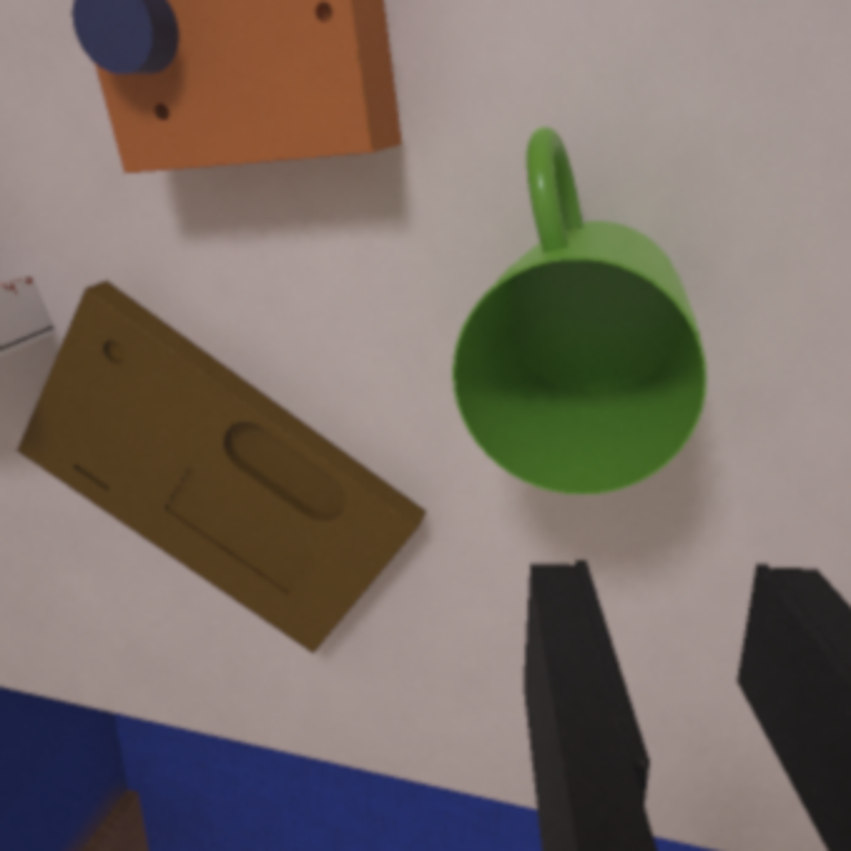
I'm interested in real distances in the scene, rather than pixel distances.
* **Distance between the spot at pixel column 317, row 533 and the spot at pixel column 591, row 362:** 7.2 in
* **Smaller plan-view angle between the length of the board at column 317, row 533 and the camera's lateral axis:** 33 degrees
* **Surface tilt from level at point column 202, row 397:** 0 degrees
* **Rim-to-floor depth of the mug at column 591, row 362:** 3.6 in
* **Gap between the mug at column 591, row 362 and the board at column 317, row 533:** 4.2 in
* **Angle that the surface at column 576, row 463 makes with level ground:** 88 degrees
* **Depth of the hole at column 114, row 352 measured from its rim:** 0.2 in
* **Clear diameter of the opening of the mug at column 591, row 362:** 3.5 in
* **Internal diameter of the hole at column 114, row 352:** 0.5 in
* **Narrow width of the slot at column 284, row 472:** 1.3 in
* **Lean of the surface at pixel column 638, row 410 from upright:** 4 degrees
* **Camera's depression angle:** 61 degrees
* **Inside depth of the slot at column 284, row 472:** 0.3 in
